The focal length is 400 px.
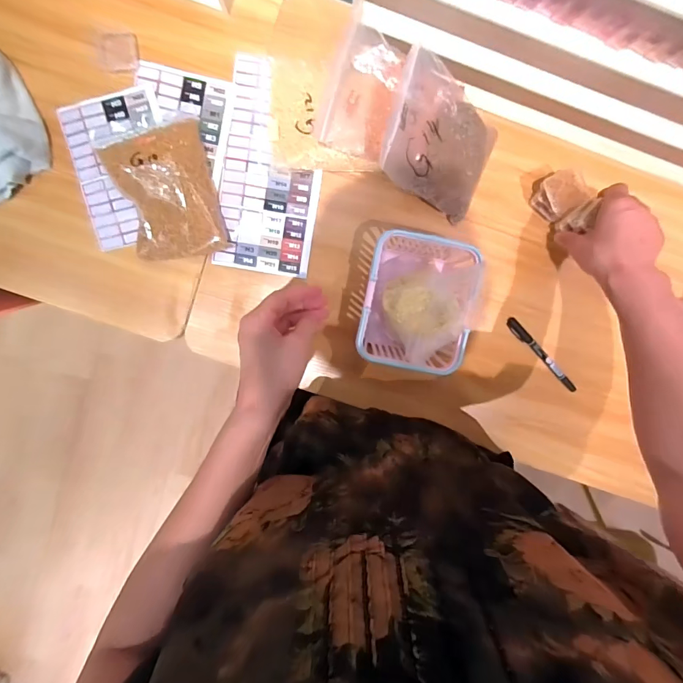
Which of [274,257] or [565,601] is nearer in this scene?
[565,601]

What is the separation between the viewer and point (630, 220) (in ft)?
1.329

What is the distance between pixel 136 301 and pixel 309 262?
0.247 meters

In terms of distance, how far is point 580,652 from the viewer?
0.169 metres

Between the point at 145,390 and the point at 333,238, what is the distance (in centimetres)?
113.2

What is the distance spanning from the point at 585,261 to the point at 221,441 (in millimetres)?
413

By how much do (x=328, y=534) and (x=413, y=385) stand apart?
0.336 meters

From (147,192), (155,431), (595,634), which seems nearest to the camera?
(595,634)

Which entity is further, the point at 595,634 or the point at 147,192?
the point at 147,192

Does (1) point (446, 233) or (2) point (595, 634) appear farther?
(1) point (446, 233)

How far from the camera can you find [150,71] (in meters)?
0.506

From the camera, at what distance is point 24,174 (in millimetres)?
510

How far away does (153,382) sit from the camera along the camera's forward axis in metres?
1.395

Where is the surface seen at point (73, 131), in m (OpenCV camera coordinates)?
(-0.346, -0.271, 0.510)

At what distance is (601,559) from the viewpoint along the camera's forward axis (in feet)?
0.802

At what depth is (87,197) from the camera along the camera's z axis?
522mm

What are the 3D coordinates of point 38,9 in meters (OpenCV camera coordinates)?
(-0.385, -0.423, 0.504)

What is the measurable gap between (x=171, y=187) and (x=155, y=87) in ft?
0.444

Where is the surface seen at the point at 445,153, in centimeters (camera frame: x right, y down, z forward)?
(12.4, -22.3, 46.9)

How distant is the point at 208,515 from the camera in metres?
0.323

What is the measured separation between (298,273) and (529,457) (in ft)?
1.397

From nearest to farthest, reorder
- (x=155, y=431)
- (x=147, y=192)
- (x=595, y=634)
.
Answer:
1. (x=595, y=634)
2. (x=147, y=192)
3. (x=155, y=431)

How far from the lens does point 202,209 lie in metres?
0.507
